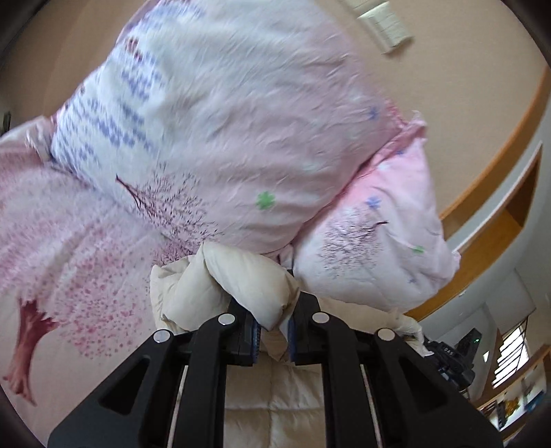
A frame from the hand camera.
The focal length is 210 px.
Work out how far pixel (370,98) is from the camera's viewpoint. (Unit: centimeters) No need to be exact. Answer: 24
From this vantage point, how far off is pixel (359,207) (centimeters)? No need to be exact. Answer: 33
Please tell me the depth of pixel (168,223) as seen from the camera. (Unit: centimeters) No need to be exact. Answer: 22
